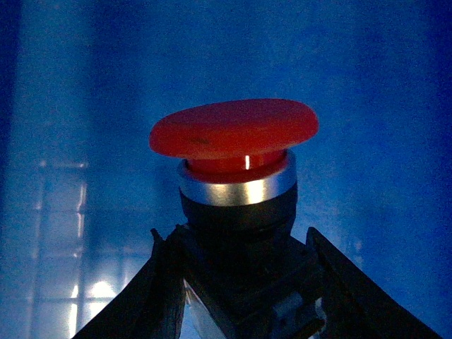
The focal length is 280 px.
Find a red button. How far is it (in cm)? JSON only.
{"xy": [239, 135], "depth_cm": 6.4}
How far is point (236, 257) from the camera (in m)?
0.07
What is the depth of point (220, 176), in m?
0.07
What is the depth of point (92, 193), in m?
0.18
